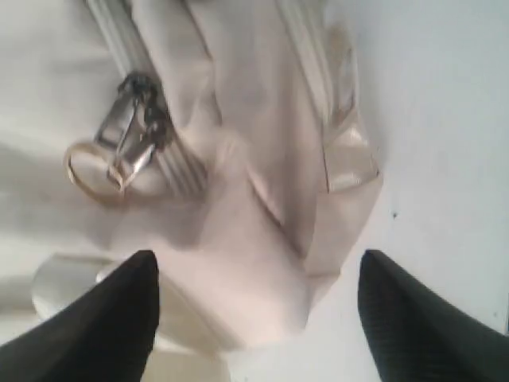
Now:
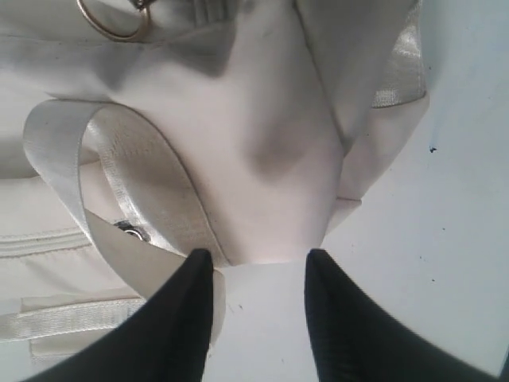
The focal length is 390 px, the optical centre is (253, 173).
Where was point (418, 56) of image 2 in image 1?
[365, 144]
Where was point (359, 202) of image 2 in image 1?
[338, 273]
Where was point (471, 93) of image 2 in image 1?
[417, 166]
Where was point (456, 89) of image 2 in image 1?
[404, 164]
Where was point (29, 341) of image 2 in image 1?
out of view
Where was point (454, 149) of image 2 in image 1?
[413, 215]
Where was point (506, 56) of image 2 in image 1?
[440, 132]
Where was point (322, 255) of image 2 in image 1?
on the gripper
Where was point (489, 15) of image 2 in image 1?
[419, 100]
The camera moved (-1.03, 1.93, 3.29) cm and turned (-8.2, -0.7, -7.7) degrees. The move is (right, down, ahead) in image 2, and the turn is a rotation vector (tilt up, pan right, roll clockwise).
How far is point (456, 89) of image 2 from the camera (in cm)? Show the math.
Match in image 1: (404, 164)
Lens distortion: small
Without the rotation = (404, 164) rotated by (8.2, 0.7, 7.7) degrees = (415, 129)
Disparity in x = 415 − 456 = -41 px
Pixels from centre = 415 − 253 = 162 px
Depth = (focal length × move right − pixels from centre × move ahead) / disparity = (390 × (-1.03) − 162 × 3.29) / (-41) = (-401.7 − 532.98) / (-41) = -934.68 / (-41) = 22.8 cm
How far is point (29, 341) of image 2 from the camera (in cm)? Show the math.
Match in image 1: out of view, so can't triangulate
Estimated depth ≈ 28.7 cm
